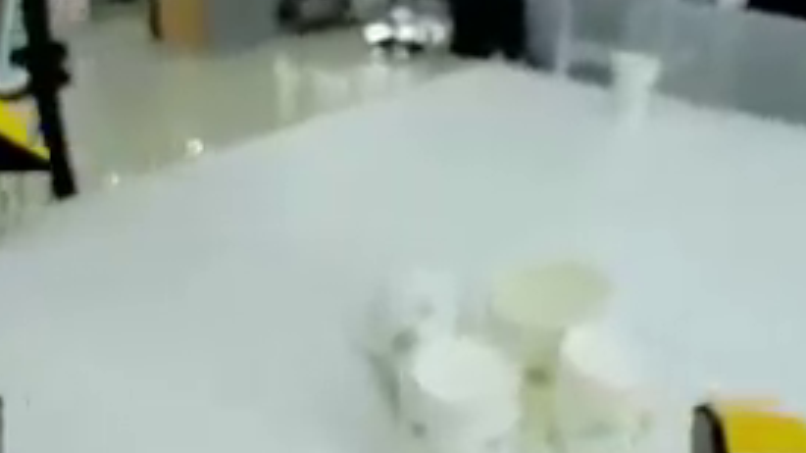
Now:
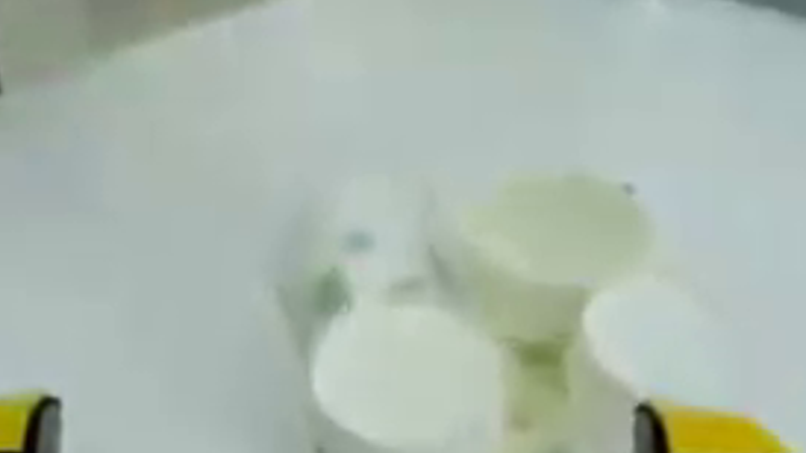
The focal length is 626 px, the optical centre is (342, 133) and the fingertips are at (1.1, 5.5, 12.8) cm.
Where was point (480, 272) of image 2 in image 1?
[504, 324]
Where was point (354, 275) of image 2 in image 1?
[422, 329]
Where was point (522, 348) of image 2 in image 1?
[531, 373]
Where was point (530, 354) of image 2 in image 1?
[536, 374]
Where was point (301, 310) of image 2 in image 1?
[383, 353]
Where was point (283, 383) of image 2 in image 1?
[366, 417]
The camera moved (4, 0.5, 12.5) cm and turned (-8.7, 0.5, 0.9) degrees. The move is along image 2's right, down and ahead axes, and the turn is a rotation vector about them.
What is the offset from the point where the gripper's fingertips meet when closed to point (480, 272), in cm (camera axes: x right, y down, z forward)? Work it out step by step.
Same point in image 1: (504, 324)
Lens distortion: too large to triangulate
Estimated depth ~ 19.8 cm
Right of the camera ~ 4.5 cm
Down from the camera ~ 4.5 cm
Offset = (right, down, depth) - fingertips = (4.5, 4.5, 19.8) - (1.1, 5.5, 12.8) = (3.4, -1.0, 7.0) cm
Would closing now pinch that exact spot? no
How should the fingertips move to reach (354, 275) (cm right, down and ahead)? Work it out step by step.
Same point in image 1: (422, 329)
Lens distortion: too large to triangulate
Estimated depth ~ 22.3 cm
Right of the camera = (x - centre x) * depth / focal length = (354 - 342) * 22.3 / 626 = 0.4 cm
Down from the camera = (y - centre y) * depth / focal length = (275 - 133) * 22.3 / 626 = 5.1 cm
Offset = (right, down, depth) - fingertips = (0.4, 5.1, 22.3) - (1.1, 5.5, 12.8) = (-0.7, -0.4, 9.5) cm
Would closing now pinch that exact spot? no
